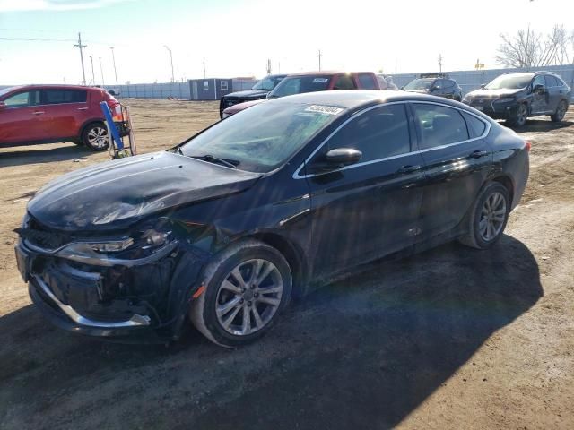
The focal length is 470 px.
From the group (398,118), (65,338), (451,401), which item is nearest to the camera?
(451,401)

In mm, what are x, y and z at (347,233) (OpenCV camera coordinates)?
(468, 142, 3641)

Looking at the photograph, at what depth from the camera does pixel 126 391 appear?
2.82m

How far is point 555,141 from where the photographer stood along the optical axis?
12.2 metres

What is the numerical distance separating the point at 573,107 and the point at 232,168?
2601cm

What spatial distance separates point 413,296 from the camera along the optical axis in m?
4.03

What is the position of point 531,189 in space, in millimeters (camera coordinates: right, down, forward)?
(3916, -410, 7547)

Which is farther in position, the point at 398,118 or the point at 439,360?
the point at 398,118

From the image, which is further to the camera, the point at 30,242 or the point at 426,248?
the point at 426,248

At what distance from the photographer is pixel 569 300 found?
3.96m

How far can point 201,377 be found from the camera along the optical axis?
2.95 m

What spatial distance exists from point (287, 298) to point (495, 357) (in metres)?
1.47

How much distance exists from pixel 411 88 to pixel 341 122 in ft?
55.7

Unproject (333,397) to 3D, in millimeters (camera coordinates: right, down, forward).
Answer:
(273, 1077, 2779)

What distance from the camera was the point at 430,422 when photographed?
262 centimetres

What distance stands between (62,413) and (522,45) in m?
87.1

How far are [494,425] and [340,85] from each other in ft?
32.2

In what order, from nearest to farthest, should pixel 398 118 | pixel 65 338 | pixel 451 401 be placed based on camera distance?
pixel 451 401 → pixel 65 338 → pixel 398 118

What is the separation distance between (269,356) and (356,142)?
1.78 meters

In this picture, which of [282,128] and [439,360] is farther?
[282,128]

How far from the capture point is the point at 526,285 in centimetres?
424

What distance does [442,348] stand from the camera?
10.8 ft

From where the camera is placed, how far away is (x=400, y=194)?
3941mm
